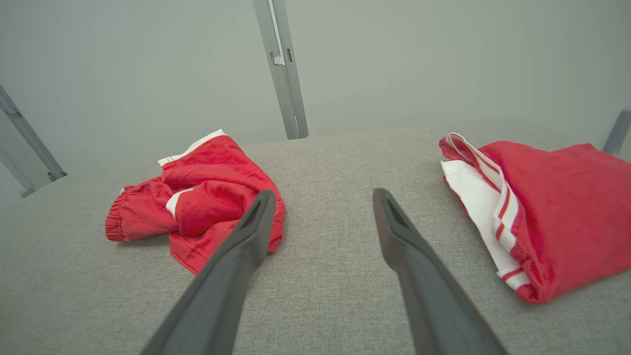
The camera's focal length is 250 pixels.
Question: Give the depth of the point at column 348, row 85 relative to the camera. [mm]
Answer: 721 millimetres

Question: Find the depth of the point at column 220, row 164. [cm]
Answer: 33.6 centimetres

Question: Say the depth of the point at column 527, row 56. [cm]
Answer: 63.5 centimetres

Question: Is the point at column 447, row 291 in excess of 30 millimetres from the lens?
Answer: yep

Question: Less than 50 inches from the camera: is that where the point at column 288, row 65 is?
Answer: yep

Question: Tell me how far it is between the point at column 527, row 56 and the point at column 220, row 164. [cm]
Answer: 82.0 centimetres

